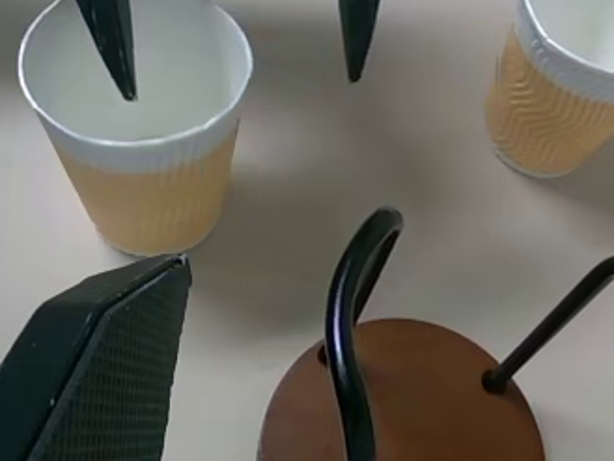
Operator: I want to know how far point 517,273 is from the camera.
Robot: approximately 322 millimetres
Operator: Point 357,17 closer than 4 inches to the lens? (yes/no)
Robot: no
